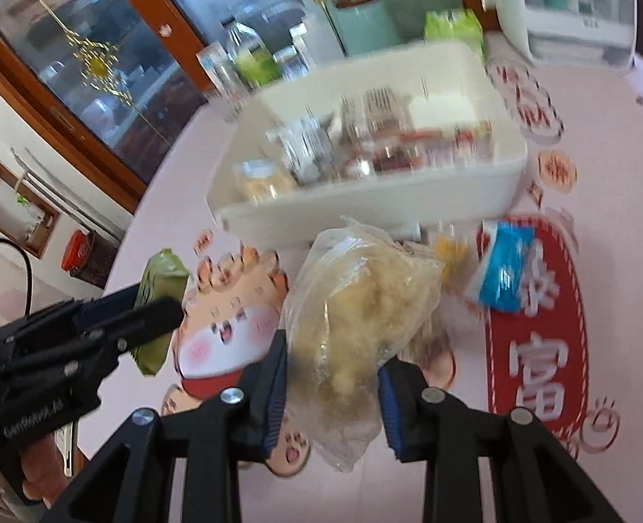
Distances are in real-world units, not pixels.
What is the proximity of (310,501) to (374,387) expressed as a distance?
19.8 cm

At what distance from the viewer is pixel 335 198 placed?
0.819ft

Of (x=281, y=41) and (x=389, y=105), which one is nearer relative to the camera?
(x=389, y=105)

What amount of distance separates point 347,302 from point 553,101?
440 mm

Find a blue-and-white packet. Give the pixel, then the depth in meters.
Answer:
[505,267], 0.215 meters

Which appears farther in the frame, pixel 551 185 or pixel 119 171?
pixel 119 171

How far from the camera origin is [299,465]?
0.226m

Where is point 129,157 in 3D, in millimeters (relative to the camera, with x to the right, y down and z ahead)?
(-810, -431, 1027)

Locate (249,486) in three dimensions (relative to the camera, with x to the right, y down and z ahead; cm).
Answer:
(-7.2, 22.0, 23.0)

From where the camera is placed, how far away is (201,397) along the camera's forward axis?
11.71 inches

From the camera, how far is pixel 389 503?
0.597 feet

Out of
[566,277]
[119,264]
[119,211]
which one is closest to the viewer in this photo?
[566,277]

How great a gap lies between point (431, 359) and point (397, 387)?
16.6cm

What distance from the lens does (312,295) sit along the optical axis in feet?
0.374

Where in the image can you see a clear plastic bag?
(359, 314)

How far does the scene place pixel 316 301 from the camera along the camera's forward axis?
0.112 m

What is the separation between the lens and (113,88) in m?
0.690

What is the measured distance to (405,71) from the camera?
343 millimetres

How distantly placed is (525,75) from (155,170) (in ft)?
4.193
